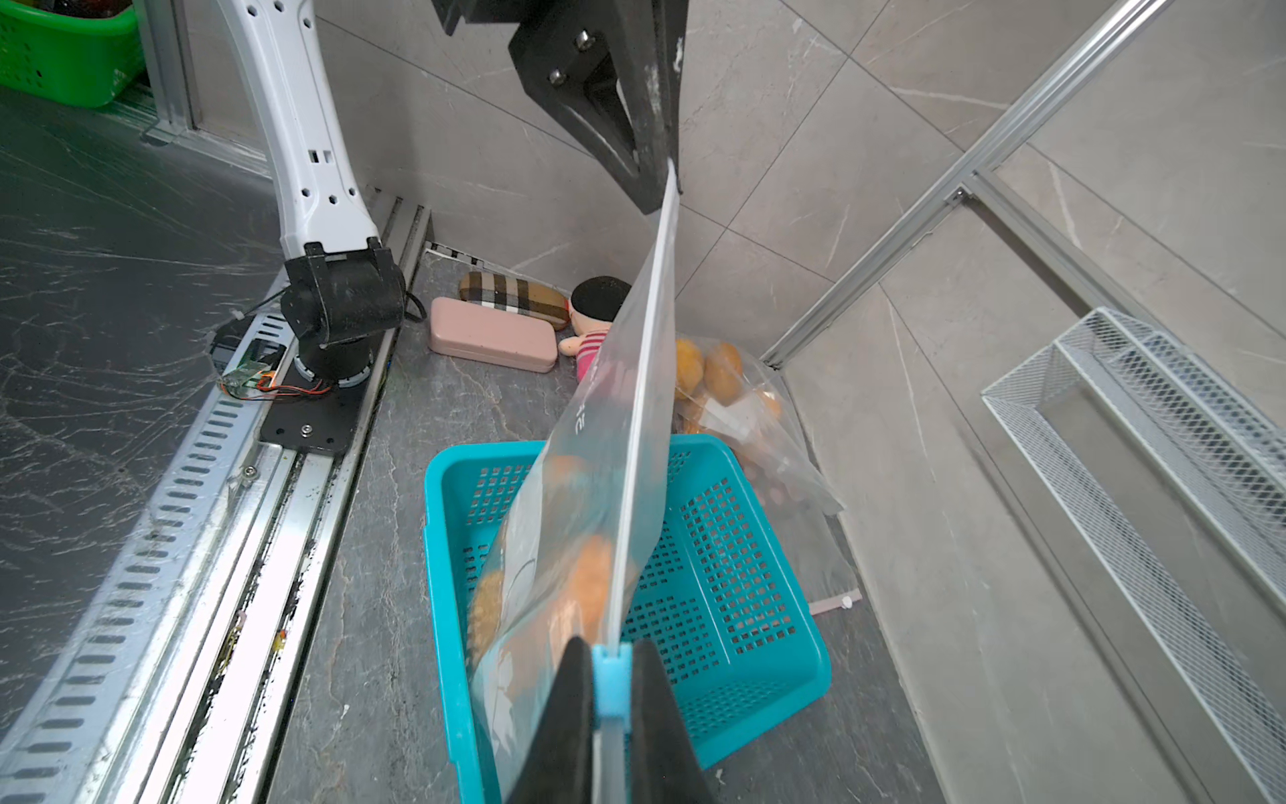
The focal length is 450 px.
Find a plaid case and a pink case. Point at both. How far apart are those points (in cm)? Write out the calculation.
Plaid case: at (497, 291), depth ≈ 61.2 cm
Pink case: at (471, 330), depth ≈ 56.0 cm
Difference across the image ≈ 6.0 cm
Depth difference = 61.2 − 56.0 = 5.2 cm
Straight-line distance = √(difference across the image² + depth difference²) = √(6.0² + 5.2²) = 7.9 cm
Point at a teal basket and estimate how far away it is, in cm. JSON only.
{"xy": [721, 607], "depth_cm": 51.4}
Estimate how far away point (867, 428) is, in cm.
77.6
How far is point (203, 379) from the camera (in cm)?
41.0
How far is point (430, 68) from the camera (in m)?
0.558
